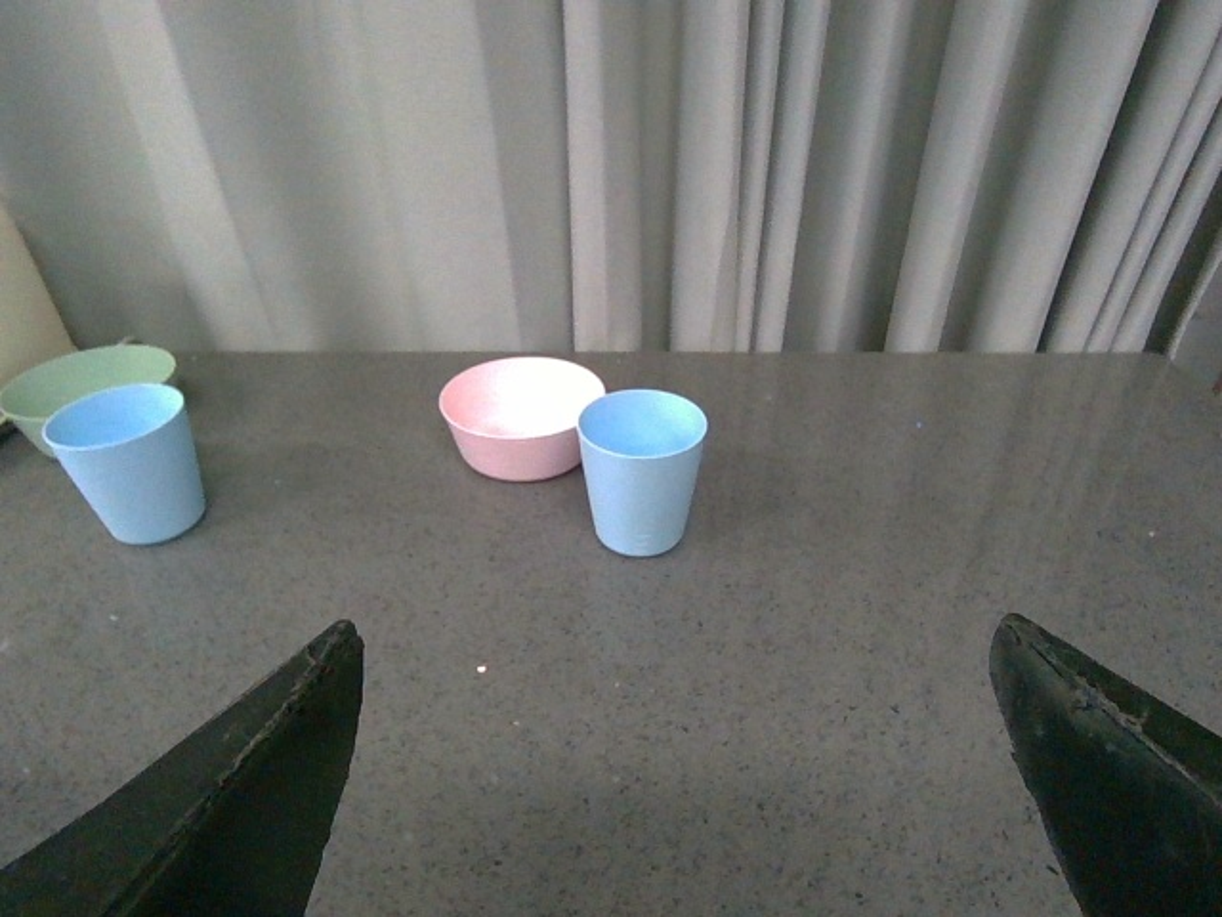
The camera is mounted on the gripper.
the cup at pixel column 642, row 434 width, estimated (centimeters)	6
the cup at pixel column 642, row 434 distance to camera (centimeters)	49
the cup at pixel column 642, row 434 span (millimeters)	102
